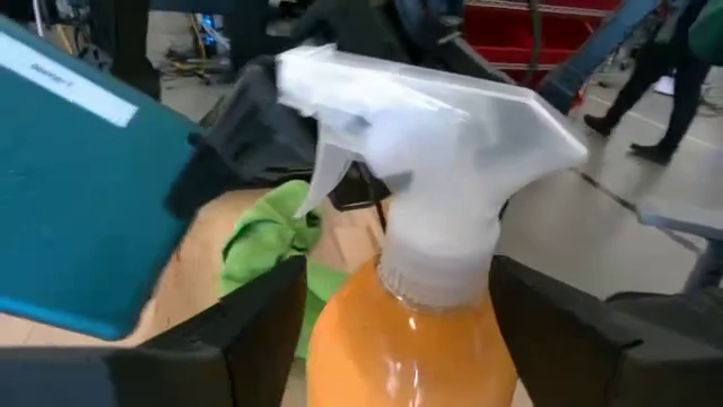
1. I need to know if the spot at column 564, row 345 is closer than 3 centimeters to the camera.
No.
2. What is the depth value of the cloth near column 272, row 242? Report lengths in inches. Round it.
Its depth is about 14 inches.
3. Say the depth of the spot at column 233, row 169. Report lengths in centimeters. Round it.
That's 19 centimeters.
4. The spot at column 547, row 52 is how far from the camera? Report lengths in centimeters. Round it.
Depth: 216 centimeters.
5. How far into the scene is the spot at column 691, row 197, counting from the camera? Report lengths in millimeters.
Depth: 2310 millimeters.
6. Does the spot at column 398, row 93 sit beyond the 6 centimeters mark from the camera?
Yes.
